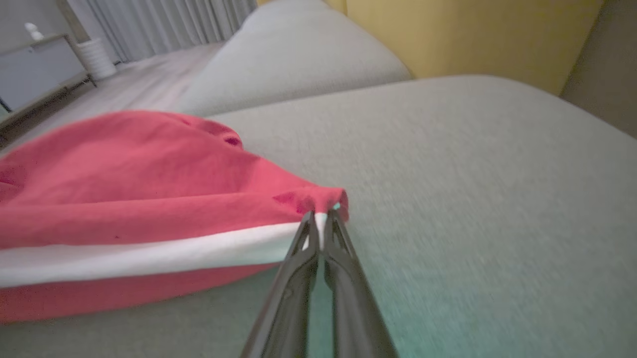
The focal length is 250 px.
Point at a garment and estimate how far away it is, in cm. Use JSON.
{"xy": [149, 214], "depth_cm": 11.9}
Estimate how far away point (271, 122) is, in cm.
30.5
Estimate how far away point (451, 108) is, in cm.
28.2
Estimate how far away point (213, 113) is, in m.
0.515
